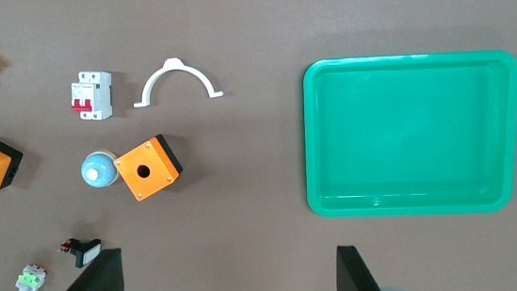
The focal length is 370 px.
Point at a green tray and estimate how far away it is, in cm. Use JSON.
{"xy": [411, 133], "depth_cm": 60.9}
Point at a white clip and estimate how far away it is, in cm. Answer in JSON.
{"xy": [172, 63], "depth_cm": 60.2}
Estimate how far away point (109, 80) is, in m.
0.619
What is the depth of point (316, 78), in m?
0.594
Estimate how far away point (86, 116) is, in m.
0.603
